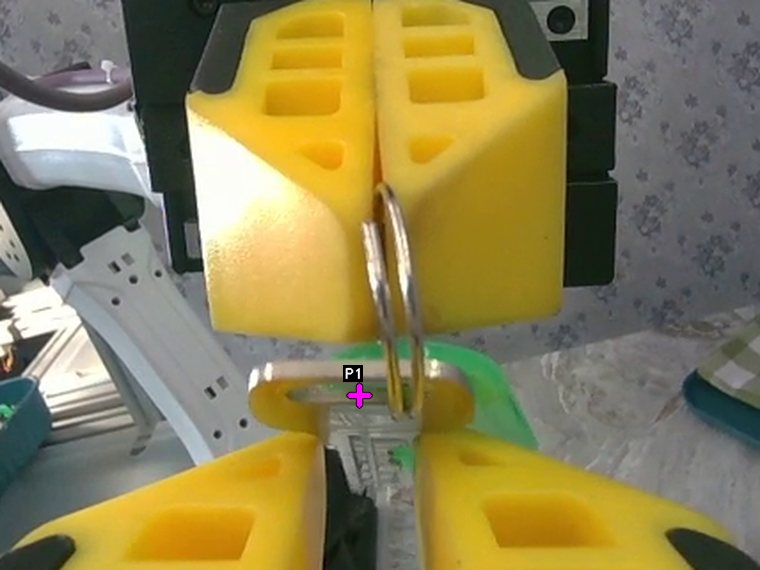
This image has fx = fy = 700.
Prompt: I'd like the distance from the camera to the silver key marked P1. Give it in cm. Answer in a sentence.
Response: Measured from the camera, the silver key marked P1 is 8.2 cm away.

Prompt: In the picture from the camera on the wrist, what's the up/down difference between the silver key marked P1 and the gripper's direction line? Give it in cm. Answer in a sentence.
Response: Seen from the wrist camera, the silver key marked P1 sits off the gripper axis vertically, at 1.6 cm up.

